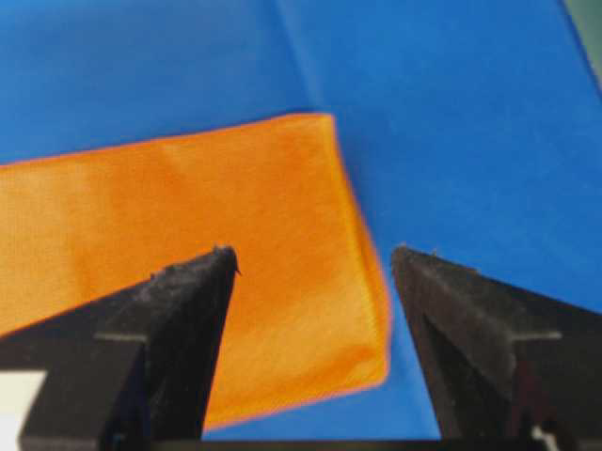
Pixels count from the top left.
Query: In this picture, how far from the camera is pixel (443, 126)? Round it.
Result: 13 in
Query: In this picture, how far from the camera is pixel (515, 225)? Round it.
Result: 13 in
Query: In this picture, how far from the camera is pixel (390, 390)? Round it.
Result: 11 in
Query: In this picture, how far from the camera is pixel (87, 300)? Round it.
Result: 11 in
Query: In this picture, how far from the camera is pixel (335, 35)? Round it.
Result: 14 in
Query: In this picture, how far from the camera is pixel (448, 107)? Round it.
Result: 14 in
